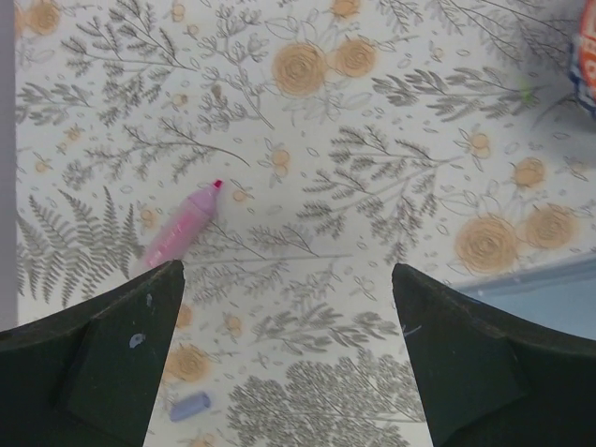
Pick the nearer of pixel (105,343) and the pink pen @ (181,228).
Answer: Pixel (105,343).
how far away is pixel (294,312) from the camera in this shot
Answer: 10.8 inches.
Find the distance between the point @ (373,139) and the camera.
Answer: 10.3 inches.
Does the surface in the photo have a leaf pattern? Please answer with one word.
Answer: Yes
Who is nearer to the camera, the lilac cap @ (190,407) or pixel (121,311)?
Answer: Pixel (121,311).
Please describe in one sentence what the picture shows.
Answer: The picture shows a pink pen-like object with a bright pink tip and a small bluish-purple piece lying on a light surface patterned with leaves and orange flowers, with two dark gripper fingers in the foreground and other objects partly visible at the right edge.
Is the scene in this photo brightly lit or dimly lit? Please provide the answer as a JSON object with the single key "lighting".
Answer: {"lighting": "dimly lit"}
